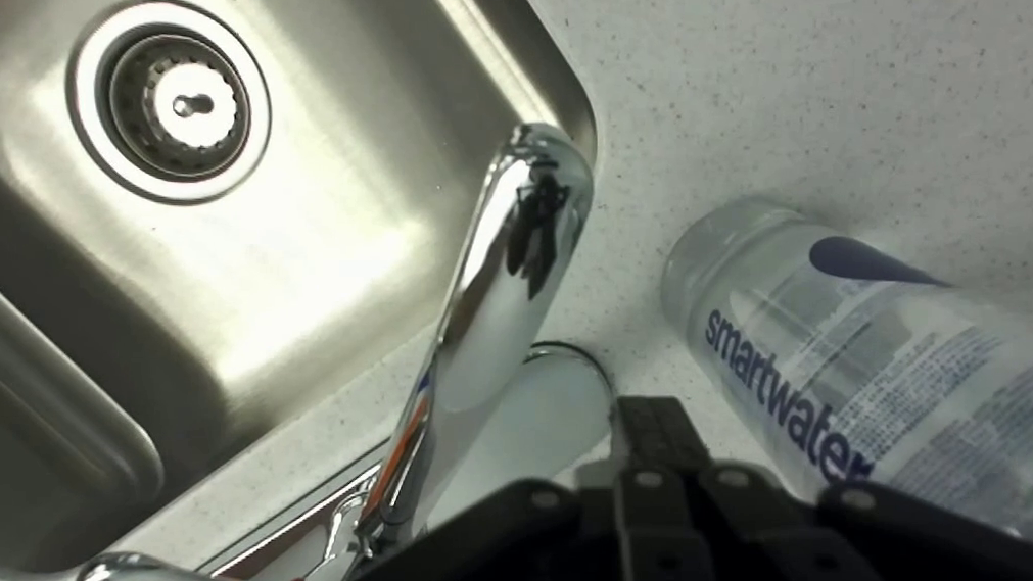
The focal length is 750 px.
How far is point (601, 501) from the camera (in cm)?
13.0
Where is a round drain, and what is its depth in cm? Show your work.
Location: (169, 88)
Opposite edges: (104, 168), (236, 36)
Apparent size = sqrt((236 - 104)^2 + (168 - 36)^2) = 187 px
Actual size ≈ 11.7 cm
Depth = focal length * actual size / apparent size = 750 * 11.7 / 187 = 46.9 cm
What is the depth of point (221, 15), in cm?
43.6
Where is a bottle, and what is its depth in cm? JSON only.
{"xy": [891, 384], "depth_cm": 20.1}
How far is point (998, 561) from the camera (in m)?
0.10
